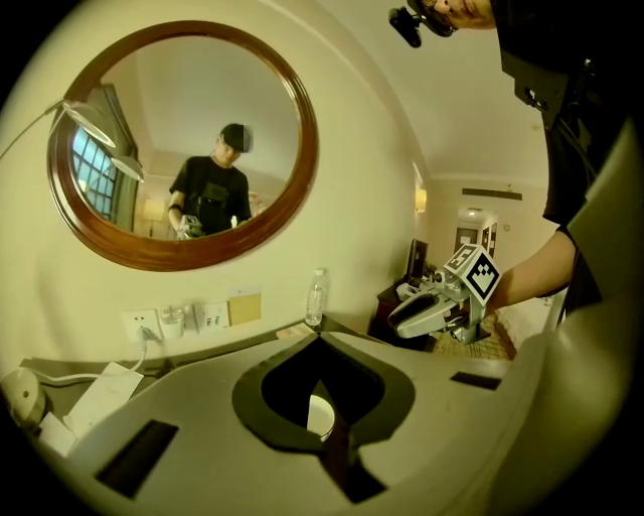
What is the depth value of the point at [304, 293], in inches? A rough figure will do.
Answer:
23 in.
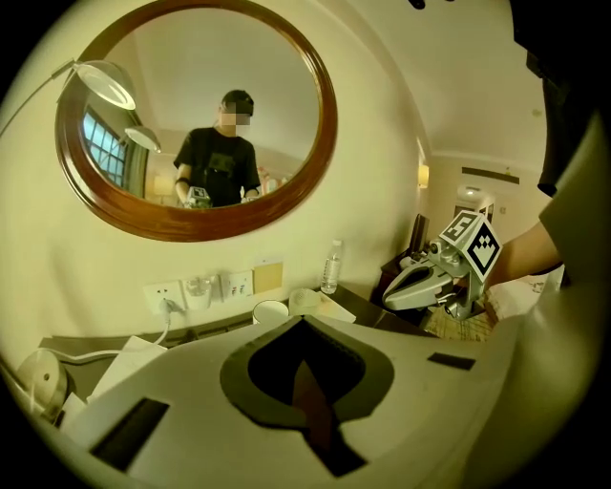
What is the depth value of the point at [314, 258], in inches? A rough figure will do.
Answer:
22 in.
